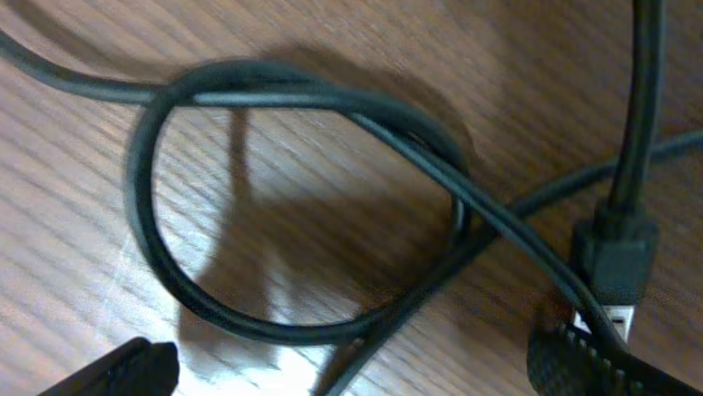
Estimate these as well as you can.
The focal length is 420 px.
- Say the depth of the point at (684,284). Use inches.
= 3.7
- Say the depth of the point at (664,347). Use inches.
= 3.8
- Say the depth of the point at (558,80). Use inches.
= 3.6
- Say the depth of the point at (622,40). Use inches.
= 3.5
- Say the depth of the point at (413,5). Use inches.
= 3.6
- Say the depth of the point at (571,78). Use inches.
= 3.6
